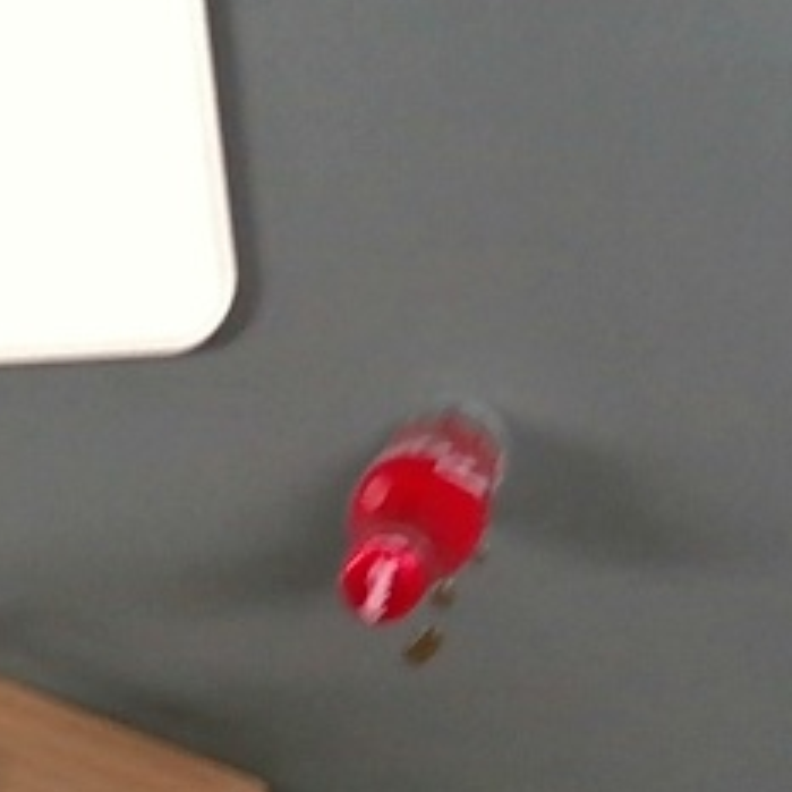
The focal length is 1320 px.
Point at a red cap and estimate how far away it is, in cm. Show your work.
Location: (389, 569)
Opposite edges: (340, 585), (426, 568)
Size in the image = √((426 − 340)² + (585 − 568)²) = 88 px
True size ≈ 2.9 cm
Distance from the camera = focal length × true size ÷ size in the image = 1320 × 2.9 ÷ 88 = 43.5 cm
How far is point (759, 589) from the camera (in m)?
0.615
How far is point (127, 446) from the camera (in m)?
0.617
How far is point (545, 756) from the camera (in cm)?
64.4
